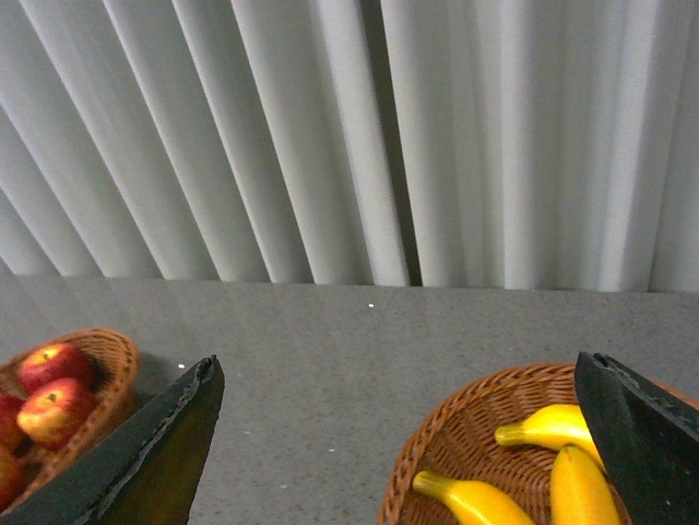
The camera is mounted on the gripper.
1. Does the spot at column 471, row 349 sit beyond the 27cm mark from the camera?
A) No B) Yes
B
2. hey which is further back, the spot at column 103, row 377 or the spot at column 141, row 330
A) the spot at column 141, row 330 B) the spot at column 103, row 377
A
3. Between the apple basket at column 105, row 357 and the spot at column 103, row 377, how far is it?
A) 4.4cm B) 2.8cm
B
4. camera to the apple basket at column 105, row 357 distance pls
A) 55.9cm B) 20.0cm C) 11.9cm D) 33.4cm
A
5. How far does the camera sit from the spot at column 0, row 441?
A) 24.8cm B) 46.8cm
B
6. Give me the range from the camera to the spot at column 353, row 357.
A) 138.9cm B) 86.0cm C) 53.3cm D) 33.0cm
C
